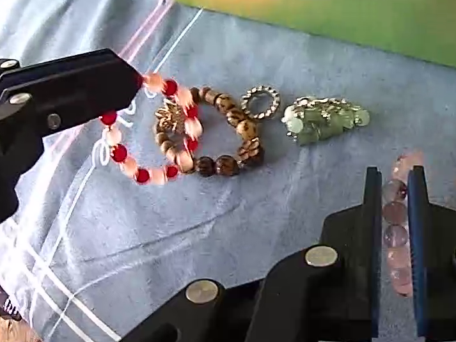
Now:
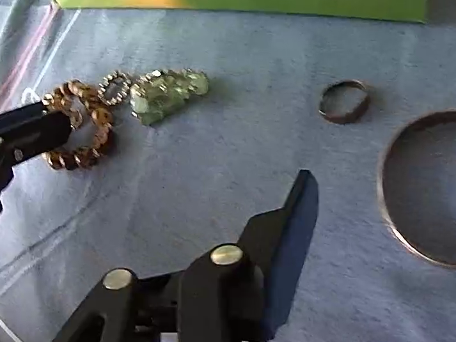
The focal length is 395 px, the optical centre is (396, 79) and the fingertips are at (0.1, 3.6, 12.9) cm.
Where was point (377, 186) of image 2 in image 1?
out of view
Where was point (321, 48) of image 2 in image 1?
out of view
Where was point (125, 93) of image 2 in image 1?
[273, 109]
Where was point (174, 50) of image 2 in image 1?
[325, 76]
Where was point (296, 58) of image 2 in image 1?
[447, 106]
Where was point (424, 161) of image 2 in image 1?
out of view
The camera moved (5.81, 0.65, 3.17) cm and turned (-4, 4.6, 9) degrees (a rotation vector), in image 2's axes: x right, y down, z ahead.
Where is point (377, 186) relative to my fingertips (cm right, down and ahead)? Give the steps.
Same point in image 1: out of view, so can't triangulate
Depth by eye ≈ 14.1 cm
Right of the camera = (x - centre x) * depth / focal length = (377 - 396) * 14.1 / 395 = -0.7 cm
Down from the camera = (y - centre y) * depth / focal length = (186 - 79) * 14.1 / 395 = 3.8 cm
From the fingertips = (right, down, depth) - fingertips = (-0.7, 3.8, 14.1) - (0.1, 3.6, 12.9) = (-0.8, 0.2, 1.2) cm
Would the fingertips close on that exact spot? maybe
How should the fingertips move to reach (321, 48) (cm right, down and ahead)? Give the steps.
Same point in image 1: out of view, so can't triangulate
Depth by eye ≈ 18.1 cm
Right of the camera = (x - centre x) * depth / focal length = (321 - 396) * 18.1 / 395 = -3.4 cm
Down from the camera = (y - centre y) * depth / focal length = (48 - 79) * 18.1 / 395 = -1.4 cm
From the fingertips = (right, down, depth) - fingertips = (-3.4, -1.4, 18.1) - (0.1, 3.6, 12.9) = (-3.5, -5.0, 5.2) cm
Would the fingertips close on that exact spot? no
